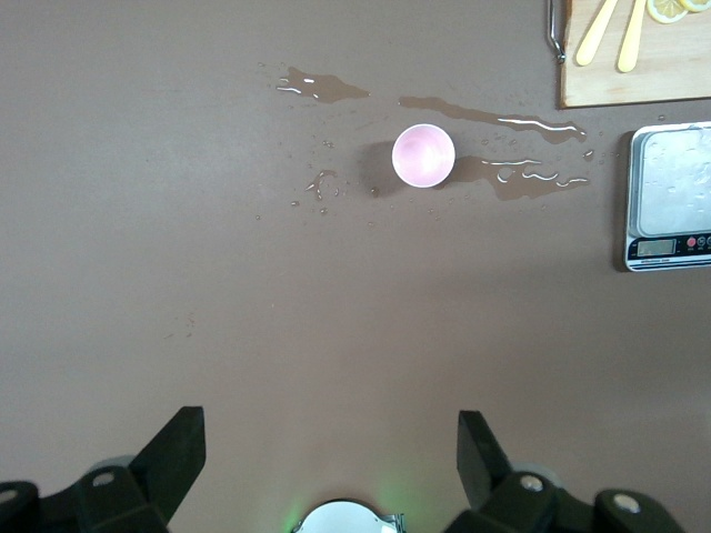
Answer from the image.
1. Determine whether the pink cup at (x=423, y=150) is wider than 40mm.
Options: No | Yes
Yes
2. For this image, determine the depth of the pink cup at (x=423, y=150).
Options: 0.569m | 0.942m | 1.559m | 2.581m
0.569m
